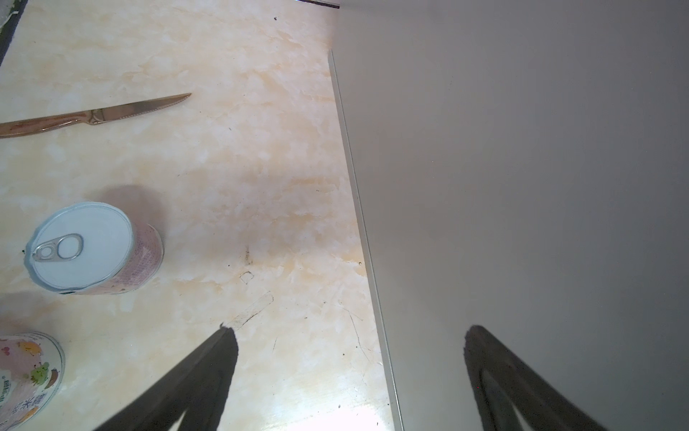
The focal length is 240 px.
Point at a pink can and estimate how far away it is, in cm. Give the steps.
Position in the image: (93, 248)
Edges: (94, 202), (94, 293)
Apparent size = 293 − 202 = 91 px
Physical size ≈ 7.6 cm
Depth = focal length × physical size / apparent size = 240 × 7.6 / 91 = 20.0 cm
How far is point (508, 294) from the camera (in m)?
0.140
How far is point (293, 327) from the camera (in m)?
0.282
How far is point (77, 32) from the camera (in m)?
0.332
